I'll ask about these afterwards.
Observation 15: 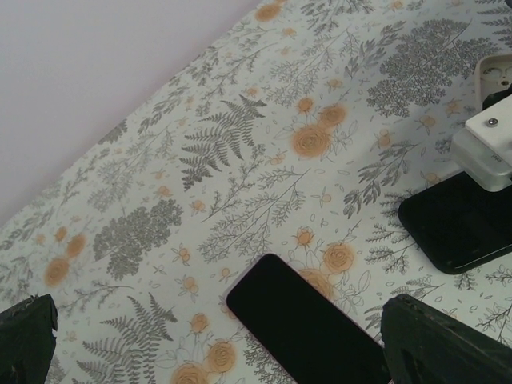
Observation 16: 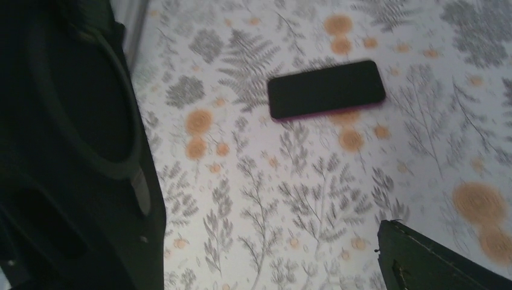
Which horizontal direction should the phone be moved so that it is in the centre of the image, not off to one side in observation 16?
Left
